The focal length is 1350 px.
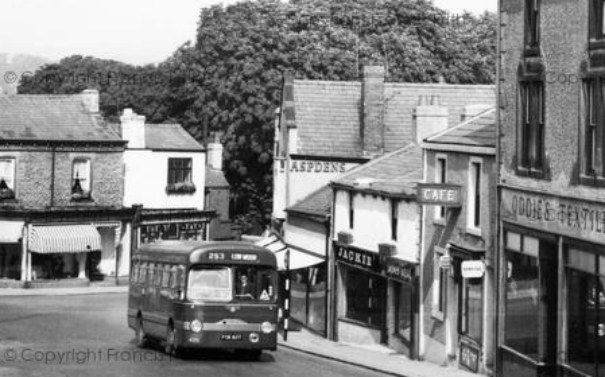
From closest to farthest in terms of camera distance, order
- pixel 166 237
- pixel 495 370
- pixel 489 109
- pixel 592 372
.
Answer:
pixel 592 372
pixel 495 370
pixel 489 109
pixel 166 237

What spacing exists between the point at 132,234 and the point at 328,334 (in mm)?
28167

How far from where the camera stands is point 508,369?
3433 cm

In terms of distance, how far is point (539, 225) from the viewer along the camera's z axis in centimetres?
3232

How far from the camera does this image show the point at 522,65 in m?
34.3

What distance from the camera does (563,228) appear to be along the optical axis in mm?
30757

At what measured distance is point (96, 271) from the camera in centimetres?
7591

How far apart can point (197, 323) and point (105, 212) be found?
40.6 m

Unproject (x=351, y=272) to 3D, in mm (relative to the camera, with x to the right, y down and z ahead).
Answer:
(1810, 3144, 50166)

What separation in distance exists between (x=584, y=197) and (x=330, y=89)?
34.6m

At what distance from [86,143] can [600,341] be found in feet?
162

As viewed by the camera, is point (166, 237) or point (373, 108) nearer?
point (373, 108)

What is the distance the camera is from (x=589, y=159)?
30.0 m

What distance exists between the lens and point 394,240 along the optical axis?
45.0 m

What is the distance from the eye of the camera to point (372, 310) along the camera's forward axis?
157 feet

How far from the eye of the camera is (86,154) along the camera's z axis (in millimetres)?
74434

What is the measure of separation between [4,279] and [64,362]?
1473 inches

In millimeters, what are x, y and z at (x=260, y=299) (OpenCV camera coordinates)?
(-1117, 2975, 36038)

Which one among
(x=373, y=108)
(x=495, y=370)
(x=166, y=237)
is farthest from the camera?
(x=166, y=237)

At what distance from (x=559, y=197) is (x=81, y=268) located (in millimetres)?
47713

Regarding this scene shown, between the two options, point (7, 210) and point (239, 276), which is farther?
point (7, 210)

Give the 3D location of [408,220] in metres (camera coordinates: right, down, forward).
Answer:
(3.46, 1.03, 43.62)
